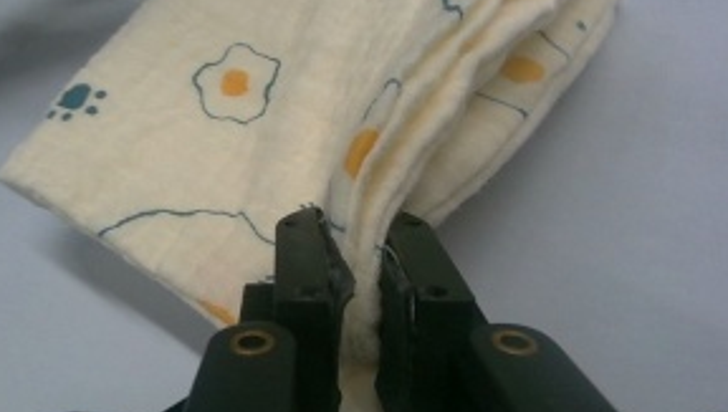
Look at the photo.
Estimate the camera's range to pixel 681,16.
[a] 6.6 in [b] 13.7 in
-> a
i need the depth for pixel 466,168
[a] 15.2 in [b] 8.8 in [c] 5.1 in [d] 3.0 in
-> c
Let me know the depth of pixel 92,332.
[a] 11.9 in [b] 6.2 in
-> b
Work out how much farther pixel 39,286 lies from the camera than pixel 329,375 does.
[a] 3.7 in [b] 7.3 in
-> a
